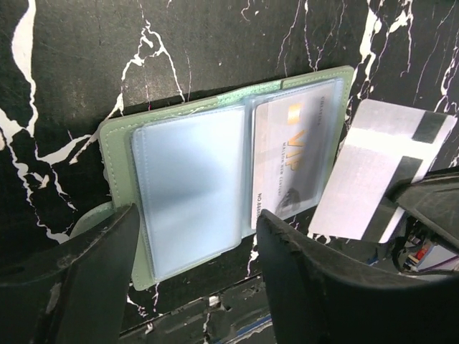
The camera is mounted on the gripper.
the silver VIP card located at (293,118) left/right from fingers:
2.2 inches to the right.
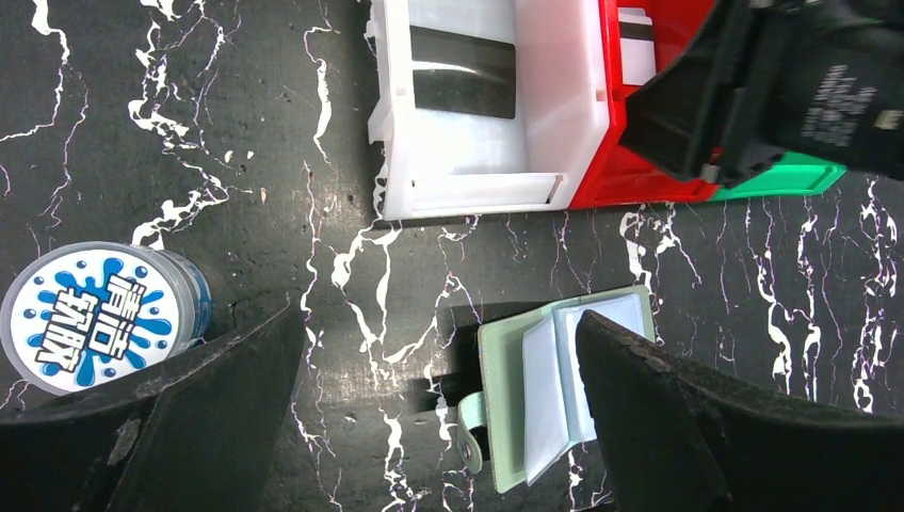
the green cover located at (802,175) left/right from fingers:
11.0 inches to the right.
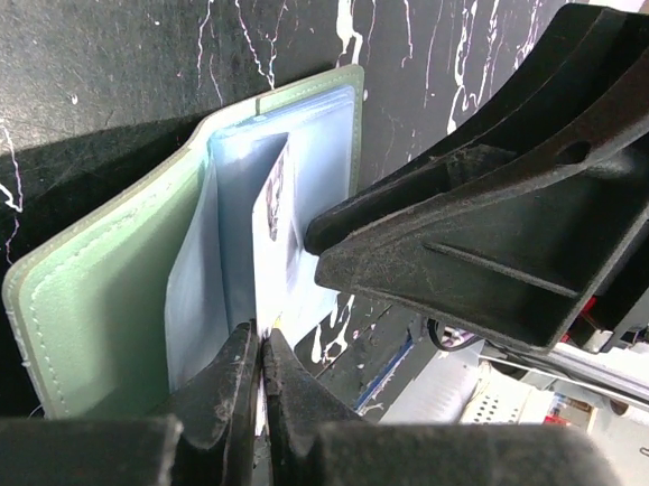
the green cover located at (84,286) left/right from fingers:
1.5 inches to the left.
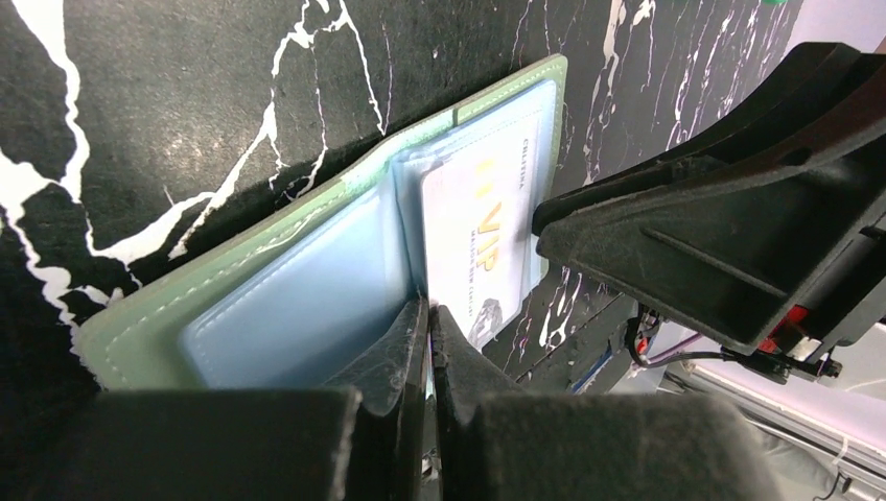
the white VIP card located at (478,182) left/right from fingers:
0.6 inches to the right.
